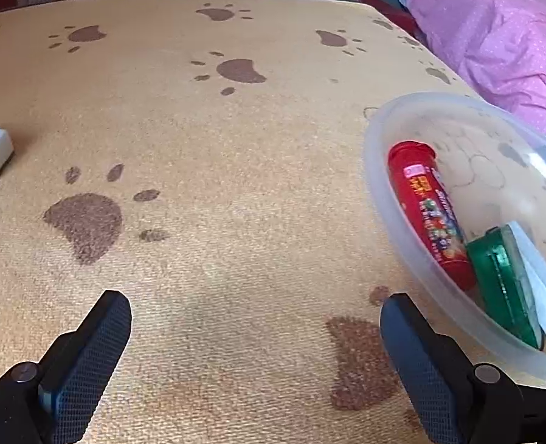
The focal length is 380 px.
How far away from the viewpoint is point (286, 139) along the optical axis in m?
0.235

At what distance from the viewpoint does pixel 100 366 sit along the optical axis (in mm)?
86

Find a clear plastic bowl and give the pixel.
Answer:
[381, 141]

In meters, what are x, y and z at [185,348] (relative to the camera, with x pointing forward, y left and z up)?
(0.141, 0.034, -0.051)

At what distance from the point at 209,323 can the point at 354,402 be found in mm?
68

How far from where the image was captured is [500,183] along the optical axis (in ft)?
0.822

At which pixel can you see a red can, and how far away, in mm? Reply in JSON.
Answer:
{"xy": [427, 208], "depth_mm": 176}

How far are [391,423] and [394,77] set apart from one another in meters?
0.304

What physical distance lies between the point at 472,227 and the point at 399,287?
7.8 cm

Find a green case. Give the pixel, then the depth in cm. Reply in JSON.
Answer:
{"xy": [500, 275], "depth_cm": 14.3}

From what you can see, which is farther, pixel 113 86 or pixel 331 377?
pixel 113 86

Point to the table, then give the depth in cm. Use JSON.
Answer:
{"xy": [229, 159], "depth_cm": 21.4}

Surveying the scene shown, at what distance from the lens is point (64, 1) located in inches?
13.86

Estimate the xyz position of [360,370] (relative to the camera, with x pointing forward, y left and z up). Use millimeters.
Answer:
(146, -37, -62)

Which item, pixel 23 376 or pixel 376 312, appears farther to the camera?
pixel 376 312

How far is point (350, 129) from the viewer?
0.256 m

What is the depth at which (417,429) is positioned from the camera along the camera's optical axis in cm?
13.1

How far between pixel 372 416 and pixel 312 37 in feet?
1.152

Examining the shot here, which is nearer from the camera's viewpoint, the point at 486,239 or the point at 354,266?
the point at 486,239

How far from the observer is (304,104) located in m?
0.266

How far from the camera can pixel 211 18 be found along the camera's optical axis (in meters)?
0.350
